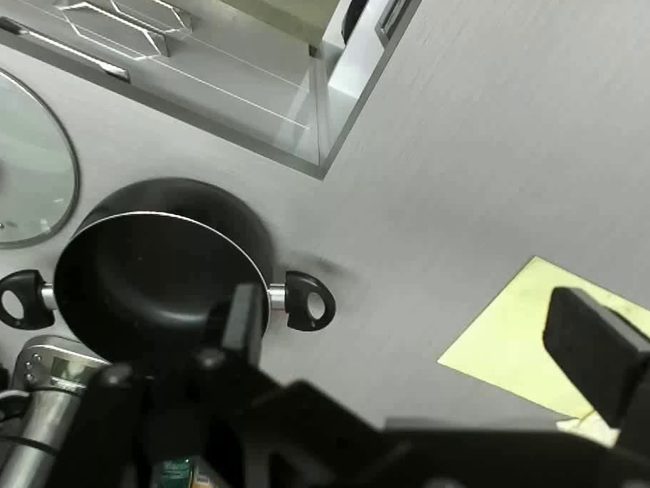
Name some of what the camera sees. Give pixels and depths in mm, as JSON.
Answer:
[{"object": "grey countertop", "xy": [452, 201], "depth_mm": 636}, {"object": "squat black pot", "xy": [152, 272], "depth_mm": 647}]

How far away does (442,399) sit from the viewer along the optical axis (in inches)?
33.00

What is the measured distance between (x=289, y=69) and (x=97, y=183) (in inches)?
21.63

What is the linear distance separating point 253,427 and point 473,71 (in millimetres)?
532

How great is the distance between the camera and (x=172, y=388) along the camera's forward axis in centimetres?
11.1

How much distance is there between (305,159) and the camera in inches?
24.93

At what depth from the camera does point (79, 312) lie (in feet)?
2.002

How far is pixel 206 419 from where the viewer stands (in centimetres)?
11.1

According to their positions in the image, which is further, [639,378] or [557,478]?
[639,378]

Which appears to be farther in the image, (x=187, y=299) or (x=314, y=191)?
(x=187, y=299)

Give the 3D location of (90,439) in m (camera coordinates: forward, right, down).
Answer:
(0.088, -0.040, 0.034)

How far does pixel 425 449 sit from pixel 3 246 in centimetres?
71.8

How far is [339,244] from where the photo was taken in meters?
0.667

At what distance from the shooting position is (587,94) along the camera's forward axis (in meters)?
0.567

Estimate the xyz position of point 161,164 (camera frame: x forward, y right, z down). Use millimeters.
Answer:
(598, -189, -92)

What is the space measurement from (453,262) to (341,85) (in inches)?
17.96

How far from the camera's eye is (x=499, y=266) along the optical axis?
69.1 cm

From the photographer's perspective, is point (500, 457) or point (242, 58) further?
point (242, 58)
